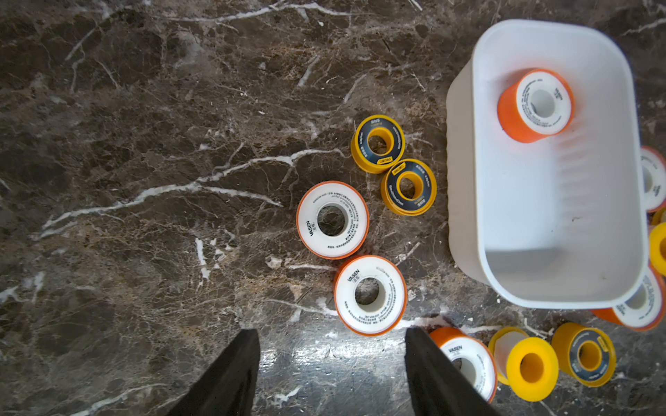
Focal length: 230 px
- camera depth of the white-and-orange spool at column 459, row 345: 9.0 inches
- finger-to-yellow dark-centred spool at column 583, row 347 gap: 13.1 inches
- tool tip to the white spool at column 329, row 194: 5.9 inches
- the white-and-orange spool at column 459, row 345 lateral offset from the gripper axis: right 5.0 inches
